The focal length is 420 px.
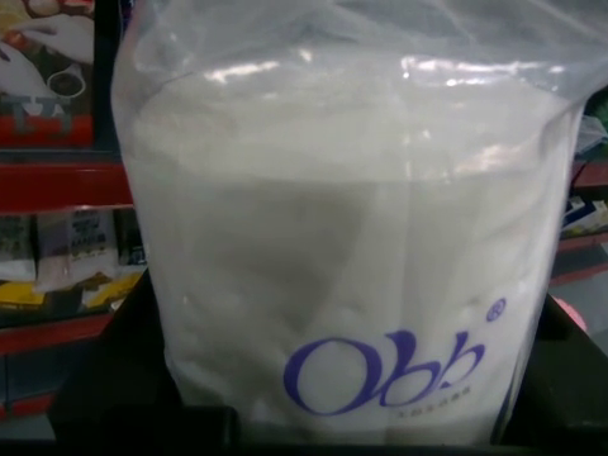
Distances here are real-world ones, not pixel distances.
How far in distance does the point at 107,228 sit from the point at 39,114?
0.384 meters

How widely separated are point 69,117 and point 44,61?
1.89 inches

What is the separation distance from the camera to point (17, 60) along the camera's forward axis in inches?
9.19

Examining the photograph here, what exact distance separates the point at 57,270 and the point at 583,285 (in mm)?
1943

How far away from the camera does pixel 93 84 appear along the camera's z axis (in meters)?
0.266

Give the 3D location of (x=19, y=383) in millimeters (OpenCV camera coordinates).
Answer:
(-580, 316, 832)

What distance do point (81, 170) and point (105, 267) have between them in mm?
343

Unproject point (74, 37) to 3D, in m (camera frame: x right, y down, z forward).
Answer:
(-0.131, -0.109, 0.234)

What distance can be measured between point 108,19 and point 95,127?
89 mm

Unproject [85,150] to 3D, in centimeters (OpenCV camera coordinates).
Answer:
(-16.5, -5.9, 30.9)

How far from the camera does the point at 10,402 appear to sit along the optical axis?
81.1cm

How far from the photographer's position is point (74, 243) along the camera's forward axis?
608 millimetres

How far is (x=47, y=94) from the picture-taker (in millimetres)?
260

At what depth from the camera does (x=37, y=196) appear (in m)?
0.301

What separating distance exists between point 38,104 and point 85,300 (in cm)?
44.7

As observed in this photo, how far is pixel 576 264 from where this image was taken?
1.660m

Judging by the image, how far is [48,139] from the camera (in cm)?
29.3

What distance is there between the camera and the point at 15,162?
0.284m
